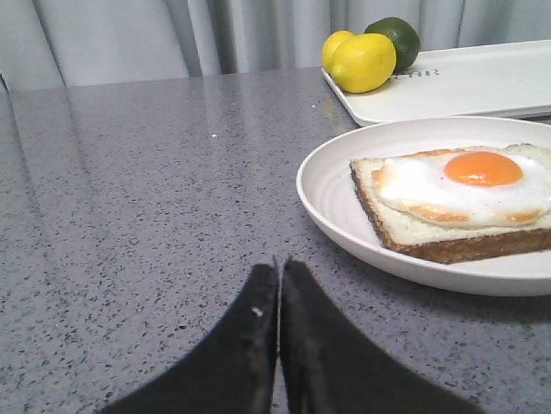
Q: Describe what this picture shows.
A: A slice of bread topped with a fried egg sits on a round white plate on a speckled grey surface, with yellow and dark green fruit-like items beside a white tray behind it and dark gripper tips at the bottom edge.
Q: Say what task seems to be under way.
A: The gripper may be about to pick up or place a food item, but it isn't holding anything visible yet.
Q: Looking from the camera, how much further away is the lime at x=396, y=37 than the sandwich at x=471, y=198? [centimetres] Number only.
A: 30.0
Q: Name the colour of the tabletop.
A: Speckled grey
